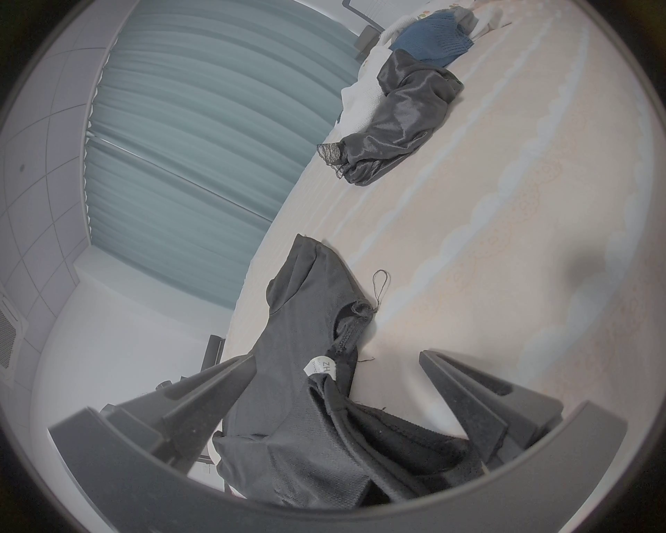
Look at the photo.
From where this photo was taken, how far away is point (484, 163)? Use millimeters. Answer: 95 mm
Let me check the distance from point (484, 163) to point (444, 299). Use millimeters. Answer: 104 mm
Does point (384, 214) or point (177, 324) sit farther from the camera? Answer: Point (177, 324)
